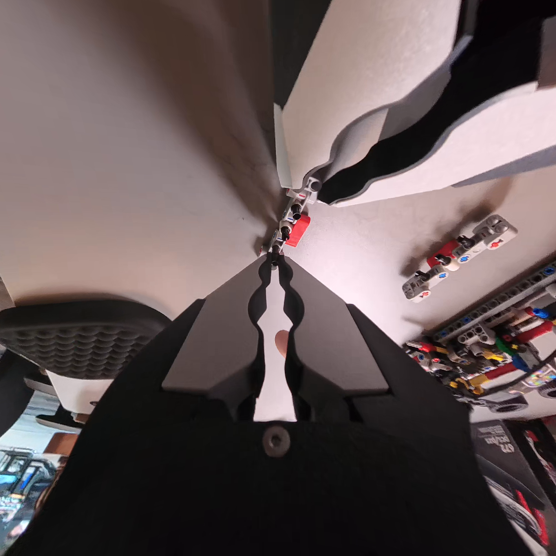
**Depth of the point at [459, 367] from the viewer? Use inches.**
9.4 in, roughly.

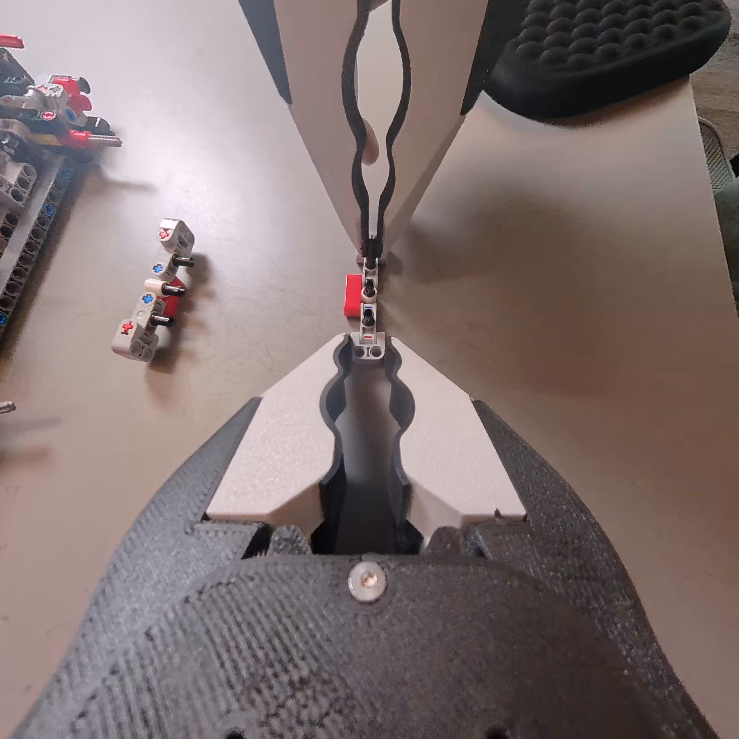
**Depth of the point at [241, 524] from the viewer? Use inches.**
2.5 in, roughly.

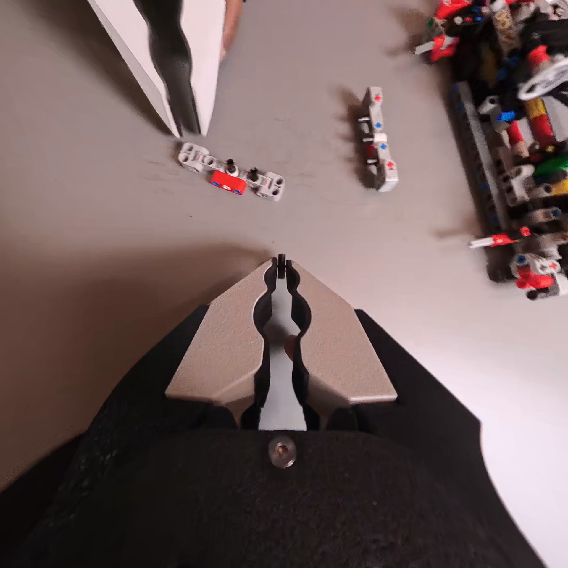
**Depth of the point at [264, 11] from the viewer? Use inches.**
7.4 in, roughly.

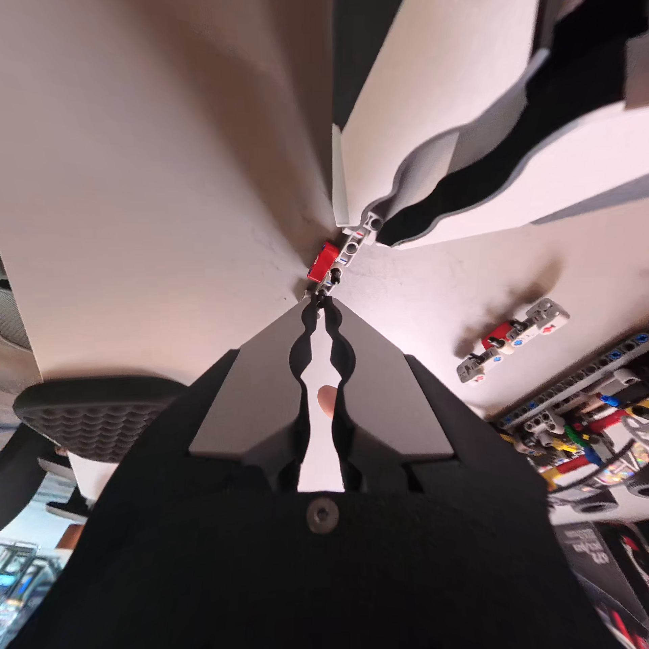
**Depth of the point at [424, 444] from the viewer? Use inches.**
2.6 in, roughly.

